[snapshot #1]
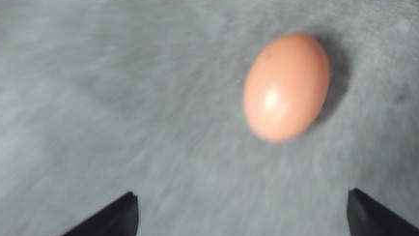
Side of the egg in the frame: right.
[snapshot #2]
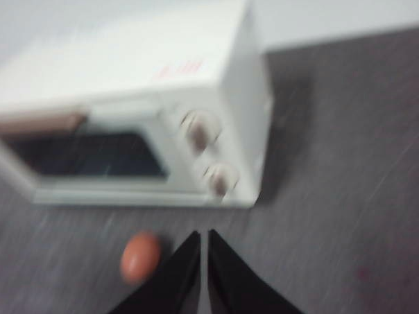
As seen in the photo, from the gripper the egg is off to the left.
